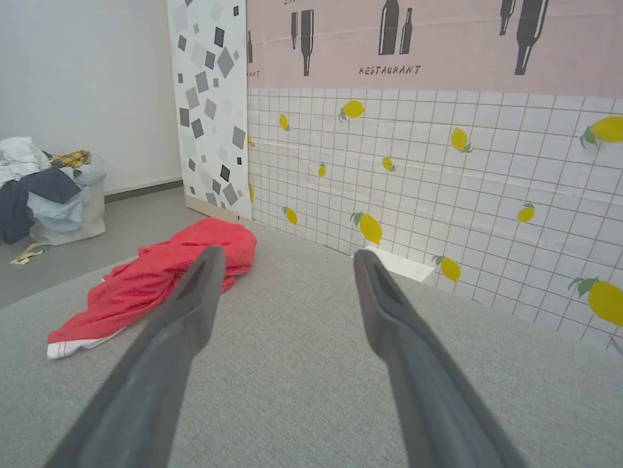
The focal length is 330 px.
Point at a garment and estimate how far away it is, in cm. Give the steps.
Location: (8, 209)
Edge pixels: (0, 187), (25, 236)
Apparent size = sqrt((25 - 0)^2 + (236 - 187)^2) = 55 px
Real size: about 21.5 cm
Depth = focal length * real size / apparent size = 330 * 21.5 / 55 = 129.0 cm
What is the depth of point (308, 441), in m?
0.242
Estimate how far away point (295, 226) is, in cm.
130.7
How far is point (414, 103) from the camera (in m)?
0.869
